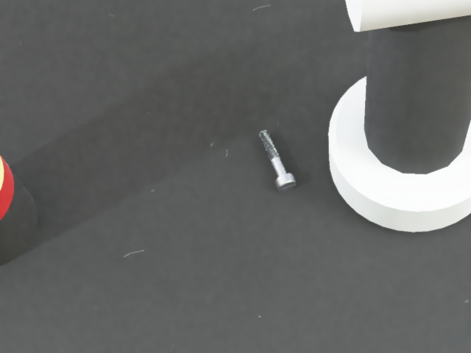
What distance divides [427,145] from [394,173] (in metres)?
0.04

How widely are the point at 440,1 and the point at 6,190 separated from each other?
0.852ft

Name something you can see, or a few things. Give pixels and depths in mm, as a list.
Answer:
- bolt [283, 177]: 465 mm

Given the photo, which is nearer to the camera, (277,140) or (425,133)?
(425,133)

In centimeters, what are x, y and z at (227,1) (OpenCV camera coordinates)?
(-0.5, -12.1, 54.7)

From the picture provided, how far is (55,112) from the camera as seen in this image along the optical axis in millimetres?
520

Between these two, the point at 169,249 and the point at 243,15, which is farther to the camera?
the point at 243,15

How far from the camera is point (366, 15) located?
0.29 meters

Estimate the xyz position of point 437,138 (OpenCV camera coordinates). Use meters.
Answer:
(0.101, -0.019, 0.397)

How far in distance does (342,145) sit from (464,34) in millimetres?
129

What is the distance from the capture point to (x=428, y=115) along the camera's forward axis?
1.237 ft

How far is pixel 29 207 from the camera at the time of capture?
0.47 metres

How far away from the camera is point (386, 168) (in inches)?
17.06

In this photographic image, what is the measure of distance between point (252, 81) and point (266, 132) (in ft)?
0.15

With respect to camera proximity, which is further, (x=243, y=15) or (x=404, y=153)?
(x=243, y=15)

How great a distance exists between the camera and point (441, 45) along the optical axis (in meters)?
0.33

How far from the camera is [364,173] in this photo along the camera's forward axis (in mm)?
434

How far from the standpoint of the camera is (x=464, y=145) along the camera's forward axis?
434mm
